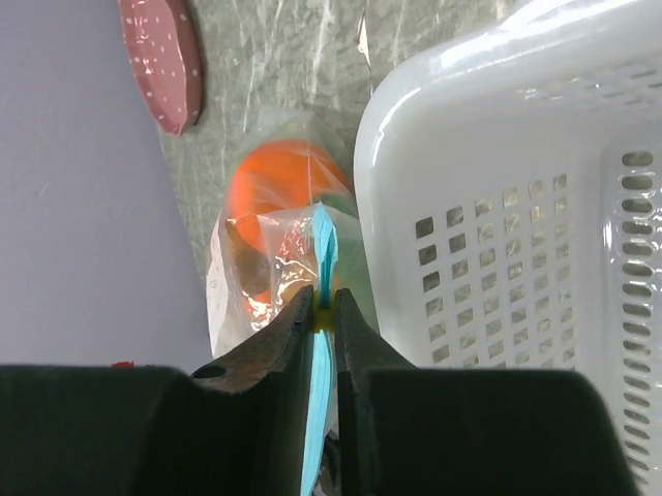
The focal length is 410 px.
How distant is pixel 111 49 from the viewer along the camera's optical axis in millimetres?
615

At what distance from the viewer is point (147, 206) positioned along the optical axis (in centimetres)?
69.0

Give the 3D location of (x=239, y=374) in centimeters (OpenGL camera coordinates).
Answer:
(-1.8, -2.3, -7.3)

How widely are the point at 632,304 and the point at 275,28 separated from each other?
30.1 cm

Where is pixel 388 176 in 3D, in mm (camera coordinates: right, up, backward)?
(16, 22, -130)

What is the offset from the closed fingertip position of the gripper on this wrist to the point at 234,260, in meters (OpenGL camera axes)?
(-0.057, 0.010, -0.091)

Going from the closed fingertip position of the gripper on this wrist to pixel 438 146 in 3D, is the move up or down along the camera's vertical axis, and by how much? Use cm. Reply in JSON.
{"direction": "up", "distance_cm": 5.0}

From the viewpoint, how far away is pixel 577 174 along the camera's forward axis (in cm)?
16.9

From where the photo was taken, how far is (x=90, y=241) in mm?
649

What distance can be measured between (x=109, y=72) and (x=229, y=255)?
54.9 cm

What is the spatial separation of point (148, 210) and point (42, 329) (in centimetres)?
24.4

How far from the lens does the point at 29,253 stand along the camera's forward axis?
60.2cm

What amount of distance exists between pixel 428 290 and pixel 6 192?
0.666m

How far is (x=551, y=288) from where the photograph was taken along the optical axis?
179 mm

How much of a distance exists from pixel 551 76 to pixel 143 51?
582 mm

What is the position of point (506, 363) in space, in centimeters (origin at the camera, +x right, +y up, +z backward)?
(7.3, -5.1, -17.6)

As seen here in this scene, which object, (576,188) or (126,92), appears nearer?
(576,188)

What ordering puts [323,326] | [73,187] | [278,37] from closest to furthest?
[323,326], [278,37], [73,187]

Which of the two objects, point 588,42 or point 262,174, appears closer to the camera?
point 588,42

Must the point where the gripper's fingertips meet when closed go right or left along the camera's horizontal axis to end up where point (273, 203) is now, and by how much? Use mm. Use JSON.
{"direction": "left", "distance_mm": 33}

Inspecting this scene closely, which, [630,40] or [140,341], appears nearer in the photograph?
[630,40]

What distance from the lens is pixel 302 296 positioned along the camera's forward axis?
137mm

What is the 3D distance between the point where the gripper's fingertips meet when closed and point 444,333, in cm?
5.0

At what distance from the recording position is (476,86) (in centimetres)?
9.9

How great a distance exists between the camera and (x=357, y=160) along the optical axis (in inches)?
5.31

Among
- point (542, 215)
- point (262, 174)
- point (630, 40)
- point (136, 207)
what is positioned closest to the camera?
point (630, 40)
